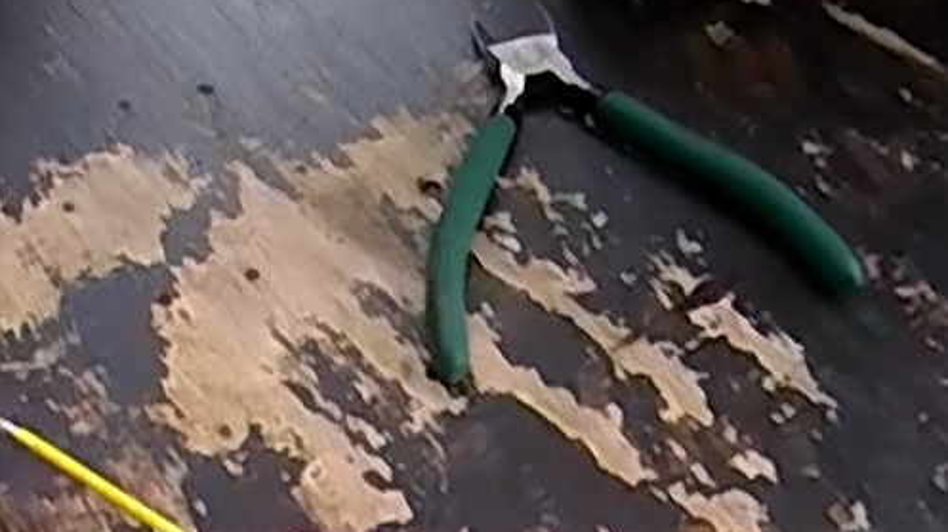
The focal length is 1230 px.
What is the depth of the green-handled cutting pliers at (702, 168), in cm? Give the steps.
Opposite edges: (426, 264), (862, 266)
Physical size parallel to the image plane ≈ 14.2 cm
Apparent size = √((862 - 426)² + (266 - 264)²) = 436 px
Distance = focal length · physical size / apparent size = 1230 · 14.2 / 436 = 40.1 cm
